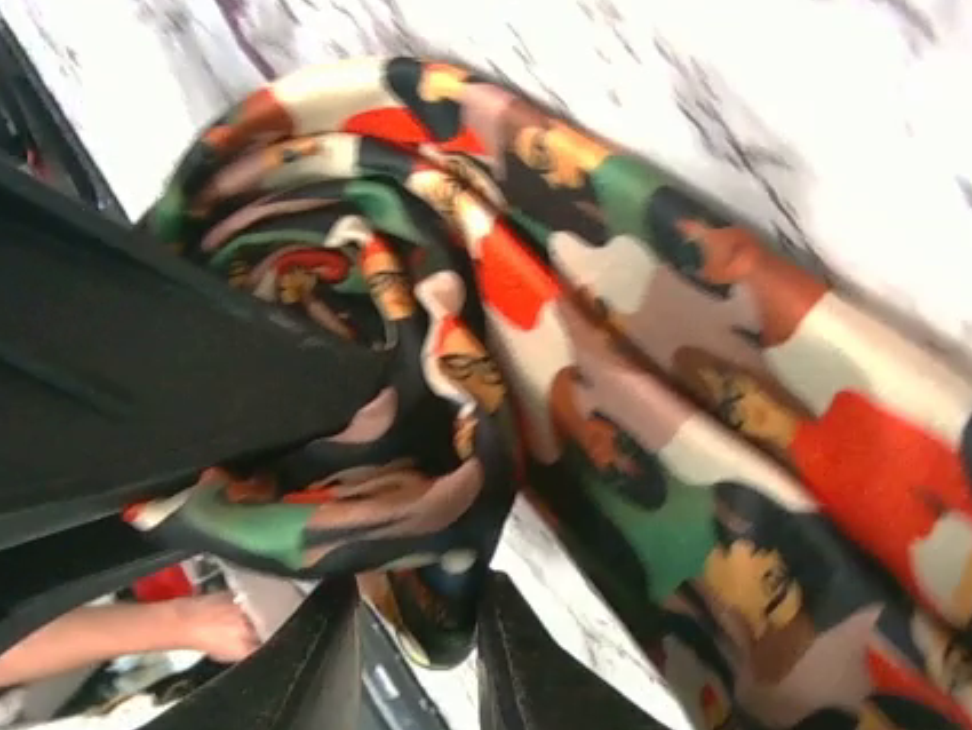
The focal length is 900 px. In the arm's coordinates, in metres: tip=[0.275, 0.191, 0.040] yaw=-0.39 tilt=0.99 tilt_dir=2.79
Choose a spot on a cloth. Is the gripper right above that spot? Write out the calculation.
Cloth: at (826, 534)
Where the gripper would land: (417, 590)
Error right in the picture: about 0.047 m
Error up in the picture: about 0.057 m
Picture right, in the arm's axes = (cos(yaw), sin(yaw)) = (cos(-0.39), sin(-0.39)) = (0.925, -0.380)
Picture up, in the arm's axes = (-sin(yaw), cos(yaw)) = (0.380, 0.925)
Move = error right * picture right + error up * picture up = 0.047 * (0.925, -0.380) + 0.057 * (0.380, 0.925) = (0.065, 0.035) m
Target = tip + move = (0.275, 0.191) + (0.065, 0.035) = (0.340, 0.226) m
Length of the move = sqrt(0.065^2 + 0.035^2) = 0.074 m
Lined up (within 0.02 m)? 0.074 >= 0.02, so no
